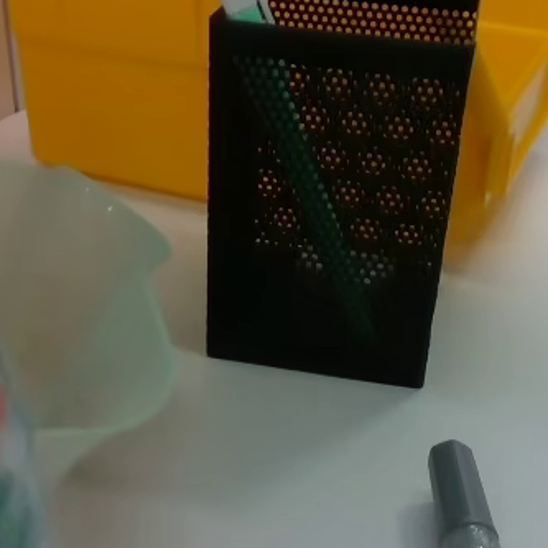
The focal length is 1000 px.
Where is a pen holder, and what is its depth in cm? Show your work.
Pixel: (336, 102)
Opposite edges: (210, 159), (450, 186)
Size in the image = √((450 − 210)² + (186 − 159)²) = 242 px
True size ≈ 7.0 cm
Distance from the camera = focal length × true size ÷ size in the image = 1000 × 7.0 ÷ 242 = 28.9 cm
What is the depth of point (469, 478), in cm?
26.3
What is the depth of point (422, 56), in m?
0.264
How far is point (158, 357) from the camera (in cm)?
23.0
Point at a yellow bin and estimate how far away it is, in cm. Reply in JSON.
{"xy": [114, 0], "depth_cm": 38.9}
